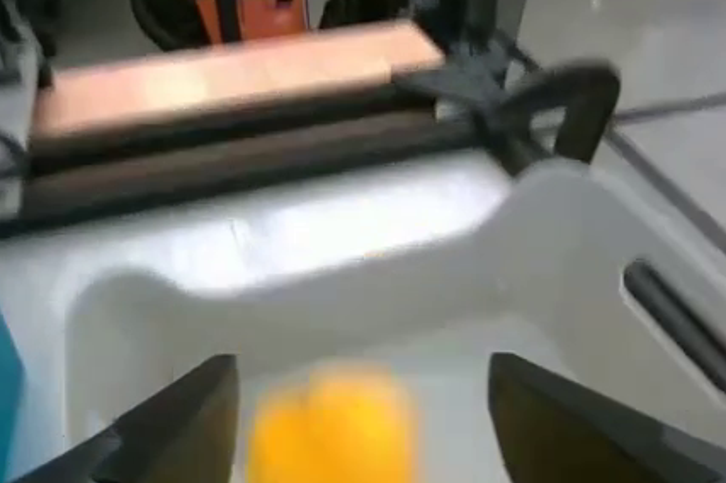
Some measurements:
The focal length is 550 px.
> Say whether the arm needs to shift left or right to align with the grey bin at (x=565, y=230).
right
